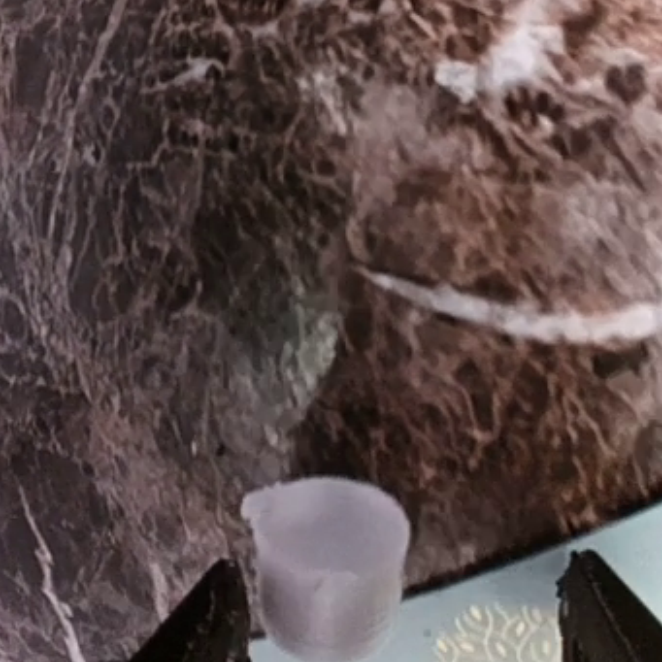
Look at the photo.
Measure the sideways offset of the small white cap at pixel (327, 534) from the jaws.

left: 0.012 meters

